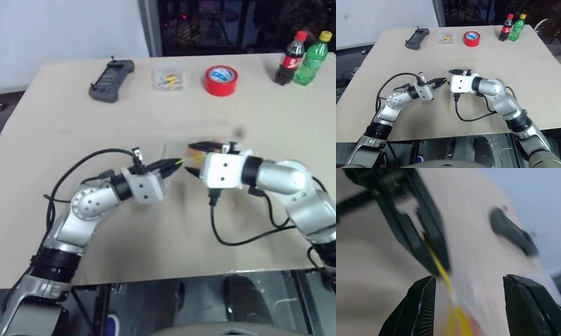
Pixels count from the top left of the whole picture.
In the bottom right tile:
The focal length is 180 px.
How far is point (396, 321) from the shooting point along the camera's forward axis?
63 mm

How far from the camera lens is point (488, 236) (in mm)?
434

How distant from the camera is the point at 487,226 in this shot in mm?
458

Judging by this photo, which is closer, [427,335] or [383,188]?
[427,335]

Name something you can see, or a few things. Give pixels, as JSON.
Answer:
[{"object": "yellow strip", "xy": [443, 272]}]

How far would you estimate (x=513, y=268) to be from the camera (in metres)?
0.44

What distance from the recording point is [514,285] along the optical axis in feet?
0.26

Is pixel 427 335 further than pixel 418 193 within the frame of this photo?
No

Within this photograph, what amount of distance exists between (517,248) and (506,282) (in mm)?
477

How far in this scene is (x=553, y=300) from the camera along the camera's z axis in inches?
2.54

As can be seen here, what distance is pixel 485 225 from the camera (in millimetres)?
455

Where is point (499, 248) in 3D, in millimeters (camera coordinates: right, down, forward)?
(124, -7, 442)

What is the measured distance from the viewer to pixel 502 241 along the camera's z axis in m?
0.48

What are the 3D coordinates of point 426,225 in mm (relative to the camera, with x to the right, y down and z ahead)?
(-16, -20, 135)

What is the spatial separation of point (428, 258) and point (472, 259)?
8.09 inches

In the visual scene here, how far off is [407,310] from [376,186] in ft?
0.34

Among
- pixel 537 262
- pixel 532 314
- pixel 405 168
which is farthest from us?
pixel 537 262
